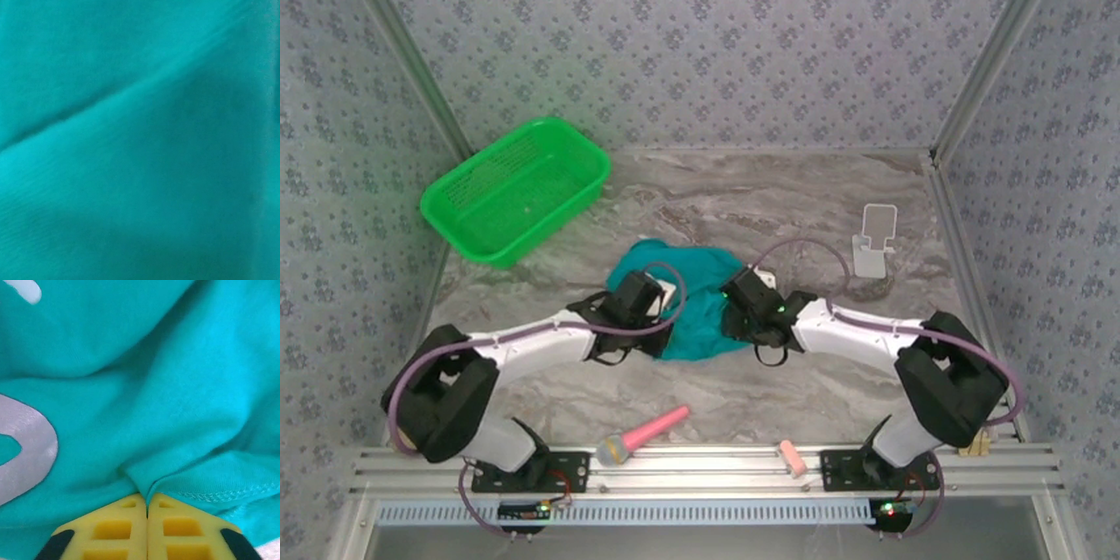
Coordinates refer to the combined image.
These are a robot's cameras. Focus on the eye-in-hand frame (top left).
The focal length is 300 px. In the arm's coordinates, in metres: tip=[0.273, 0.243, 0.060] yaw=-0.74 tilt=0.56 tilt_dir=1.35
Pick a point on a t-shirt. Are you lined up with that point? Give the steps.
T-shirt: pixel (120, 151)
Going straight down, the gripper lands at: (101, 258)
Error right in the picture ≈ 0.011 m
Error up in the picture ≈ 0.032 m
Picture right, in the arm's axes = (cos(yaw), sin(yaw)) = (cos(-0.74), sin(-0.74)) = (0.738, -0.674)
Picture up, in the arm's axes = (-sin(yaw), cos(yaw)) = (0.674, 0.738)
Move = error right · picture right + error up · picture up = 0.011 · (0.738, -0.674) + 0.032 · (0.674, 0.738) = (0.030, 0.016) m
Goal = tip + move = (0.273, 0.243) + (0.030, 0.016) = (0.303, 0.259) m
Length of the move = √(0.030² + 0.016²) = 0.034 m
Lined up (within 0.02 m)? 0.034 ≥ 0.02, so no
